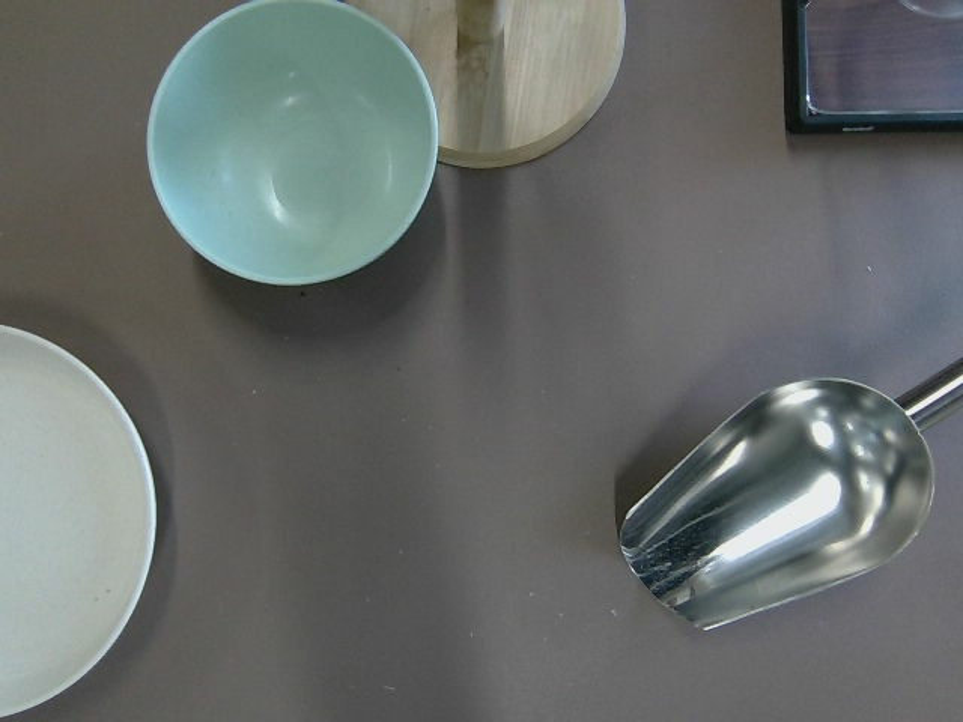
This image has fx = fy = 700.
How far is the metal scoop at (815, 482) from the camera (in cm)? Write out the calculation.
Physical size ≈ 14.9 cm
Edge pixels: (623, 551), (925, 443)
Apparent size = √((925 - 623)² + (551 - 443)²) = 321 px
Distance from the camera = focal length · physical size / apparent size = 700 · 14.9 / 321 = 32.5 cm
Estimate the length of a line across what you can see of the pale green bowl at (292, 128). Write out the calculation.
Physical size ≈ 13.3 cm
Edge pixels: (148, 142), (437, 142)
Apparent size = 437 - 148 = 289 px
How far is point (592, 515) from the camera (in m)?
0.366
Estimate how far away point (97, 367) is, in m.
0.376
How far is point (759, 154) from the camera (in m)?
0.371
